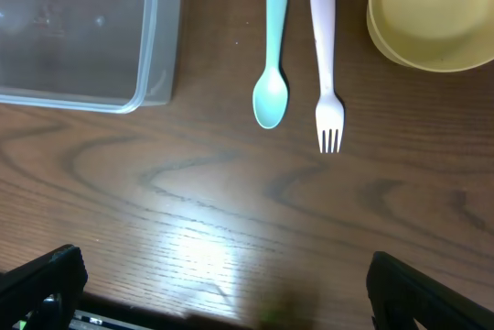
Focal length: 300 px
**Question:** Find how much the yellow bowl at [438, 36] is above or below the end effector axis, per the wrist camera.
**Answer:** 66 mm up

**Question:** How big is the sideways gap from the hand to the yellow bowl, and which way?
**Answer:** 191 mm right

**Question:** What distance along the pointing axis separates the jaws from the yellow bowl?
**Answer:** 214 mm

